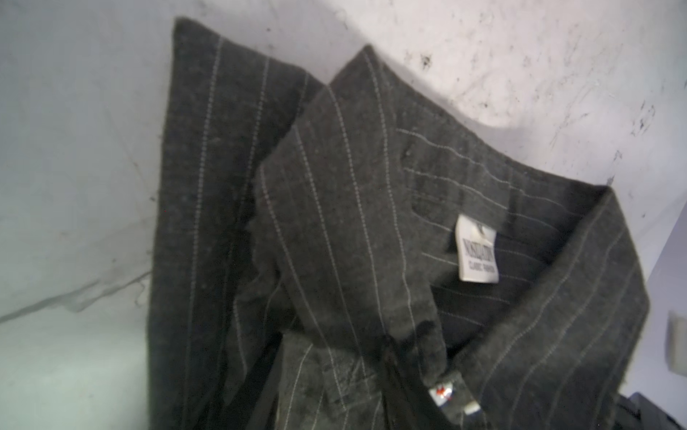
What is the depth value of the spot at pixel column 240, row 236 (millimetres)? Answer in JSON.
Answer: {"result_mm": 85}
Estimate the distance from the camera to the spot at pixel column 186, row 279. Measure in millimetres. Answer in JSON.
Answer: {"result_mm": 80}
The spot at pixel column 127, row 155 or the spot at pixel column 618, row 91, farther from camera? Answer in JSON.
Answer: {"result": "spot at pixel column 618, row 91"}
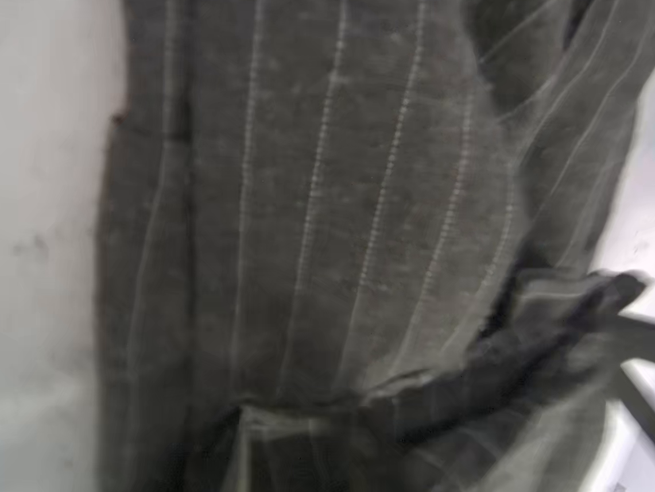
What is the depth value of the spot at pixel column 602, row 114 (millimetres)? Answer in JSON.
Answer: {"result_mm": 138}
Estimate the distance from the camera to the spot at pixel column 168, row 81. Measure in millimetres. Answer in JSON.
Answer: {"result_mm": 62}
The spot at pixel column 384, row 477 or the spot at pixel column 558, row 196, farther from camera? Answer in JSON.
Answer: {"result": "spot at pixel column 558, row 196"}
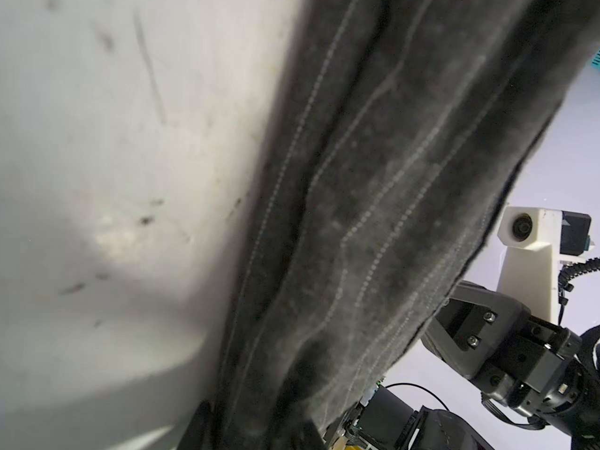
What is the depth value of the spot at pixel column 580, row 143 (millimetres)? Answer in JSON.
Answer: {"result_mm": 604}
Estimate the distance from the camera to the spot at pixel column 233, row 396. Measure in millimetres. Answer in JSON.
Answer: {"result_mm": 77}
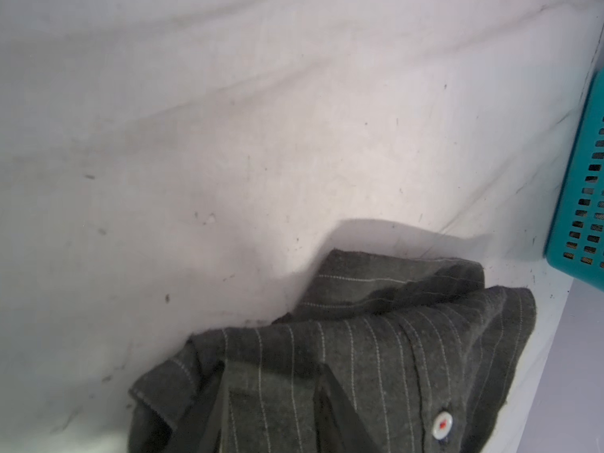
What is the depth value of the spot at pixel column 5, row 451 (millimetres)? Answer in JSON.
Answer: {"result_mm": 61}
Estimate the distance from the camera to the spot at pixel column 315, row 302. Measure in millimetres. Answer in JSON.
Answer: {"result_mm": 117}
